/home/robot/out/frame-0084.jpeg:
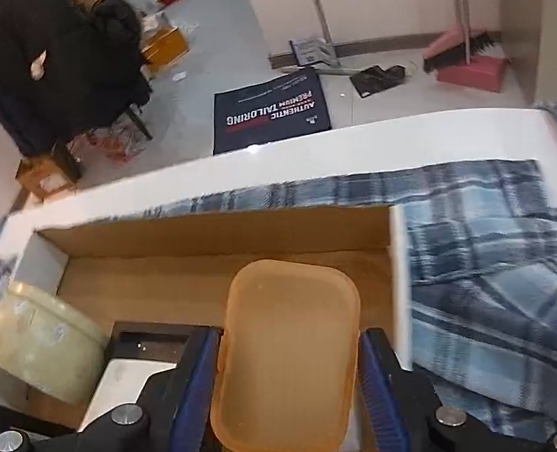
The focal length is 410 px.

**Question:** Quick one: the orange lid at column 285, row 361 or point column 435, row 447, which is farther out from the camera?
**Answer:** The farther one is the orange lid at column 285, row 361.

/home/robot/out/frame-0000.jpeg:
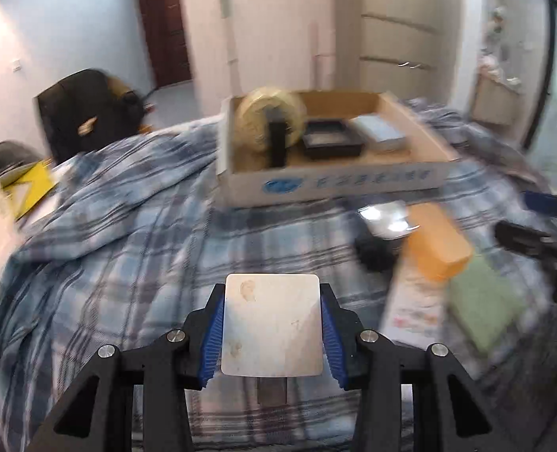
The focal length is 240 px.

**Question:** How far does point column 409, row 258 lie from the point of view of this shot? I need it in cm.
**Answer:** About 15.3cm from the camera.

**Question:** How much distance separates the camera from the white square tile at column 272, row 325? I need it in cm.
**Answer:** 10.2cm or so.

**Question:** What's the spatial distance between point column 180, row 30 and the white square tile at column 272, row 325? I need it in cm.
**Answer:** ~432.8cm

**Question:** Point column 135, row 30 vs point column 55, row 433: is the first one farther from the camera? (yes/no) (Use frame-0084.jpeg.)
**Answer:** Yes.

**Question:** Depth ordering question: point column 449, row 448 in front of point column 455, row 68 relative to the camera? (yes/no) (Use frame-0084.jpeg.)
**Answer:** Yes.

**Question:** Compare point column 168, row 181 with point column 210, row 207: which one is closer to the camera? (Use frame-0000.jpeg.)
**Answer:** Going with point column 210, row 207.

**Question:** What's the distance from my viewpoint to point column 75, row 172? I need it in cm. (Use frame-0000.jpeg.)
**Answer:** The depth is 24.2cm.

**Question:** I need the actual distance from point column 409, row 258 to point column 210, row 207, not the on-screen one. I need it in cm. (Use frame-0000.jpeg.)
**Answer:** That's roughly 16.2cm.

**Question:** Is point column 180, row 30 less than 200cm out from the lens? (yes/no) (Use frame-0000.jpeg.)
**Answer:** No.

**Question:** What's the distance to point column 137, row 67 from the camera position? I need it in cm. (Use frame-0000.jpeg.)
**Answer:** About 264.8cm from the camera.

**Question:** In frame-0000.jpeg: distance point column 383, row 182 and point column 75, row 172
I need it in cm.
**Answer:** That's roughly 37.8cm.

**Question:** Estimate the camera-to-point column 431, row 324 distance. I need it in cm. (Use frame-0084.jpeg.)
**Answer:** That's 17.6cm.

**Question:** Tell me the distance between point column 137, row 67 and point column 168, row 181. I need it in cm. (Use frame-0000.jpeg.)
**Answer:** 392.2cm or so.

